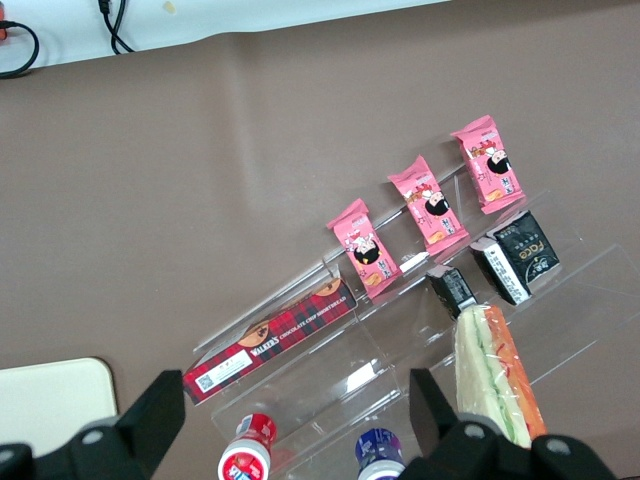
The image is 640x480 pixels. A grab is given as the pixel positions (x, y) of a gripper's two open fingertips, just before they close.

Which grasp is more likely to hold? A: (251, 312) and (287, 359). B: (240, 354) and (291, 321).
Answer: A

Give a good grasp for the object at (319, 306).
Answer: [[257, 312], [285, 356]]

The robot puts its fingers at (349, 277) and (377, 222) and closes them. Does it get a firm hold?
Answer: No

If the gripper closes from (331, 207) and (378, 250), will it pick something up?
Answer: No

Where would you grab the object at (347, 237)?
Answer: [[329, 246], [378, 217]]

